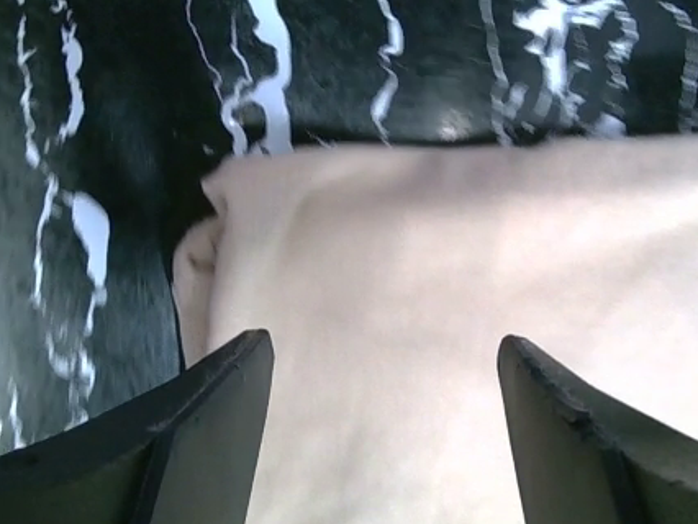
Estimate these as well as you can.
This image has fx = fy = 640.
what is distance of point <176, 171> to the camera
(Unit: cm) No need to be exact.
18cm
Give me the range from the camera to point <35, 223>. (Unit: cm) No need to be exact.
17cm
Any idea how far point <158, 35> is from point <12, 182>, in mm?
54mm
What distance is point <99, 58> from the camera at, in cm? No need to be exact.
17cm
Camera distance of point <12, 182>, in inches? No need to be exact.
7in
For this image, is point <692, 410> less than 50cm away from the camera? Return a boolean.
True
